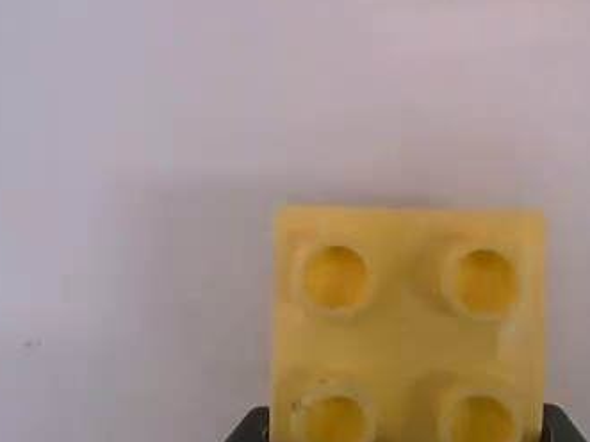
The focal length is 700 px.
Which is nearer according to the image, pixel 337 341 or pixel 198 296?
pixel 337 341

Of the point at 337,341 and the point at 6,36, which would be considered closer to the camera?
the point at 337,341

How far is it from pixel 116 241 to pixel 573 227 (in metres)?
0.074

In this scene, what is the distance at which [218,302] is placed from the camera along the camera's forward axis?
4.59 inches

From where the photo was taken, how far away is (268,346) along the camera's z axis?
0.115 m

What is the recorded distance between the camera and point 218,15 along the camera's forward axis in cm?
11.5

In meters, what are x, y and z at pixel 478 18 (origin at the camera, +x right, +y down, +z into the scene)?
(0.029, -0.032, 0.107)

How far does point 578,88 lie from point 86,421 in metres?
0.097

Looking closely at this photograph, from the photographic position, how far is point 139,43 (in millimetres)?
118

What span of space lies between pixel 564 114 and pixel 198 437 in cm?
7.9

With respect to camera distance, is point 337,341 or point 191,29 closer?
point 337,341

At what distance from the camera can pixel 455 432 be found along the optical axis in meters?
0.079

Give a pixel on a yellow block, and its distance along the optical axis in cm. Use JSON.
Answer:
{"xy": [409, 378], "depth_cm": 8.1}

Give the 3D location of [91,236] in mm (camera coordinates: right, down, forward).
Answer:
(-33, 2, 120)

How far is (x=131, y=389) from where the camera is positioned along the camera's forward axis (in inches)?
4.72

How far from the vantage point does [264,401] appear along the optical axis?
11.6 cm

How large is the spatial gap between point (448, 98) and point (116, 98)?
54 mm

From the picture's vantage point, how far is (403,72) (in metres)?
0.110
